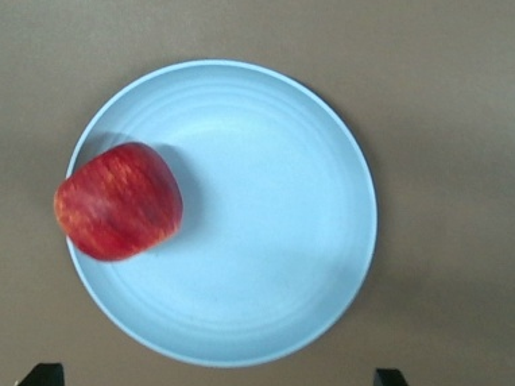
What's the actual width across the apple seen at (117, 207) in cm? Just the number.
6.9
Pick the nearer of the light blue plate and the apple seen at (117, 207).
apple
